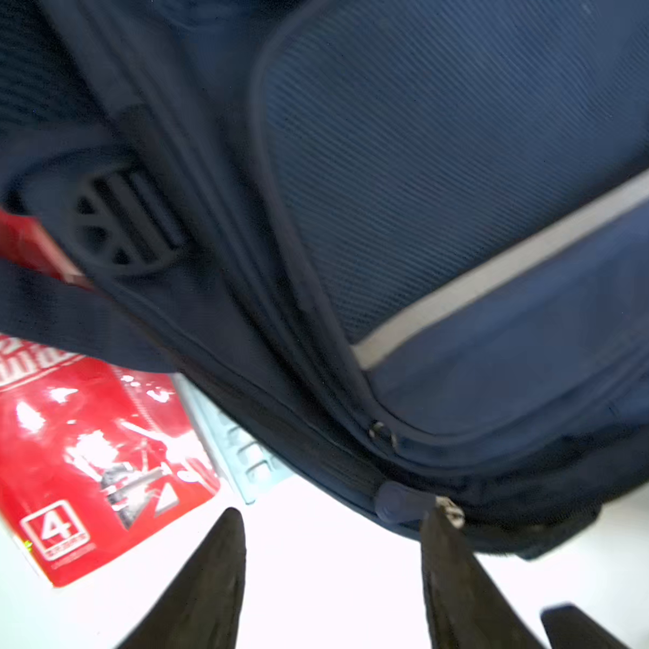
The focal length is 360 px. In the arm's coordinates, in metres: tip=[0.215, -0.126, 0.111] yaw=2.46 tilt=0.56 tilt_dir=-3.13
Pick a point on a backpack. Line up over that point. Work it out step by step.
Backpack: pixel (414, 217)
Going straight down, the gripper lands at: (281, 449)
Gap right in the image ≈ 0.048 m
Gap up in the image ≈ 0.081 m
Image right, in the arm's axes = (cos(yaw), sin(yaw)) = (cos(2.46), sin(2.46)) = (-0.777, 0.630)
Image up, in the arm's axes = (-sin(yaw), cos(yaw)) = (-0.630, -0.777)
Move = gap right × image right + gap up × image up = 0.048 × (-0.777, 0.630) + 0.081 × (-0.630, -0.777) = (-0.088, -0.033) m
New position = tip + move = (0.215, -0.126) + (-0.088, -0.033) = (0.127, -0.159) m
Length of the move = √((-0.088)² + (-0.033)²) = 0.094 m
Lined up already (within 0.02 m)? 0.094 ≥ 0.02, so no
